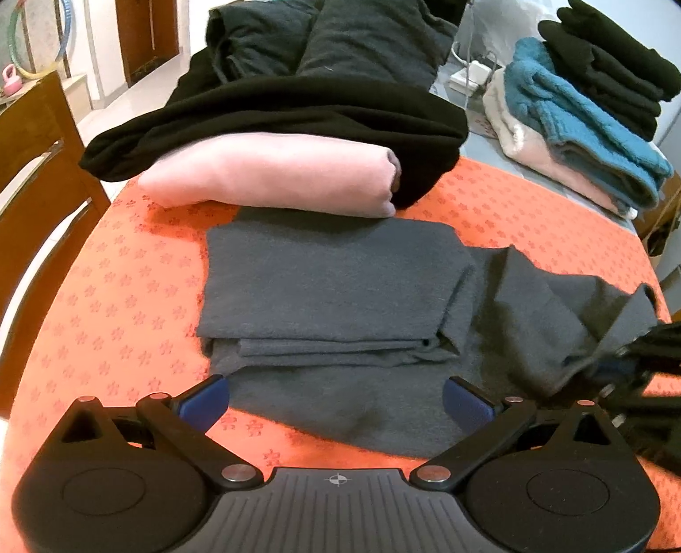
| depth to the surface at (330, 202) | 7.7in |
| the orange tablecloth @ (121, 299) depth beyond the surface at (496, 422) | 5.6in |
| the dark grey garment @ (334, 291) z-depth | 8.0in |
